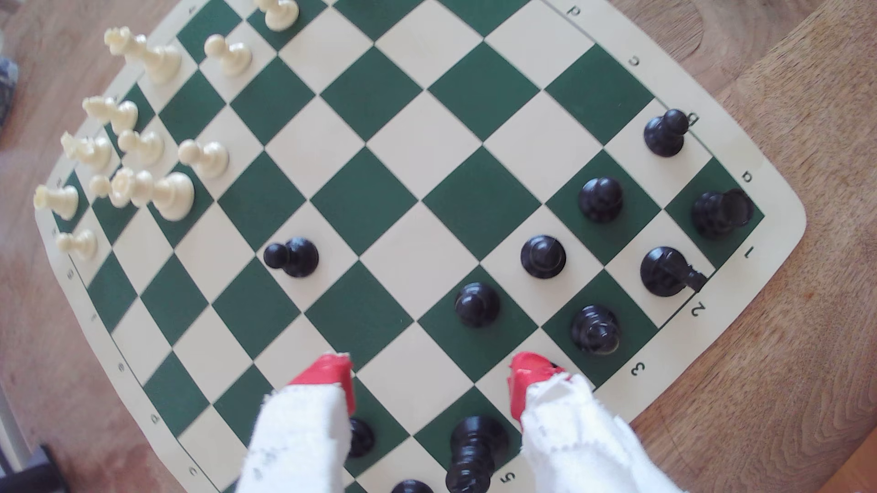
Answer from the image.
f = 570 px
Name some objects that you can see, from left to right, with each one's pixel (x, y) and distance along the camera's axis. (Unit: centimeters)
1. white chess piece: [63, 201], 25.8 cm
2. white chess piece: [84, 243], 25.8 cm
3. white chess piece: [95, 153], 25.7 cm
4. white chess piece: [123, 116], 25.6 cm
5. white chess piece: [149, 146], 25.4 cm
6. white chess piece: [161, 64], 25.0 cm
7. white chess piece: [172, 195], 24.3 cm
8. white chess piece: [210, 160], 24.6 cm
9. white chess piece: [234, 58], 24.7 cm
10. black chess piece: [298, 257], 23.7 cm
11. black chess piece: [362, 439], 23.5 cm
12. green and white chessboard: [431, 193], 24.1 cm
13. black chess piece: [477, 304], 22.2 cm
14. black chess piece: [478, 444], 21.3 cm
15. black chess piece: [542, 256], 22.6 cm
16. black chess piece: [595, 329], 20.5 cm
17. black chess piece: [663, 135], 22.0 cm
18. black chess piece: [665, 271], 21.6 cm
19. black chess piece: [715, 215], 20.9 cm

